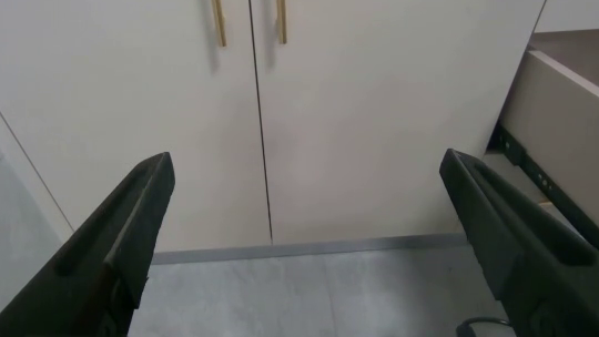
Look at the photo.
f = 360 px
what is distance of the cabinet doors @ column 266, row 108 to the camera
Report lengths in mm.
595

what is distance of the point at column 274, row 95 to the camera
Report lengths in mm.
582

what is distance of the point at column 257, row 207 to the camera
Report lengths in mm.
730

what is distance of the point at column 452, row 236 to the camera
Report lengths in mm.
916

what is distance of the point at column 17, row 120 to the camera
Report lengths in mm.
555

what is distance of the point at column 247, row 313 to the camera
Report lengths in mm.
792

